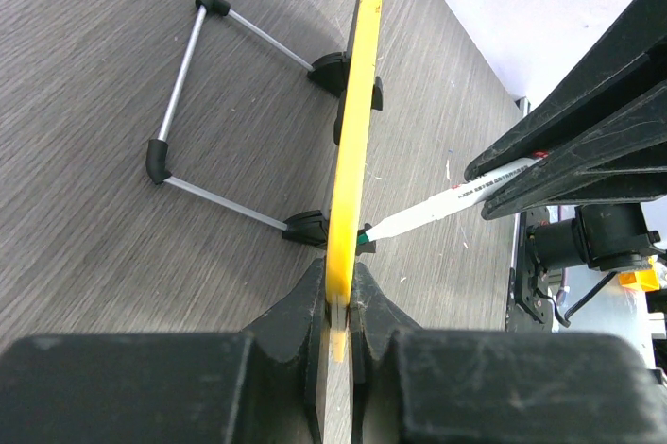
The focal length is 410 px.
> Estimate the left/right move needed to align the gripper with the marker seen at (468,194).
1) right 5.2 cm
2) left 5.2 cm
1
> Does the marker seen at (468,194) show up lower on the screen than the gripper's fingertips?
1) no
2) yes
1
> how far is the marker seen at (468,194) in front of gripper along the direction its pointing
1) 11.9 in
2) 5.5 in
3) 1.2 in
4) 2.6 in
3
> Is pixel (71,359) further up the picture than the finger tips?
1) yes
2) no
2
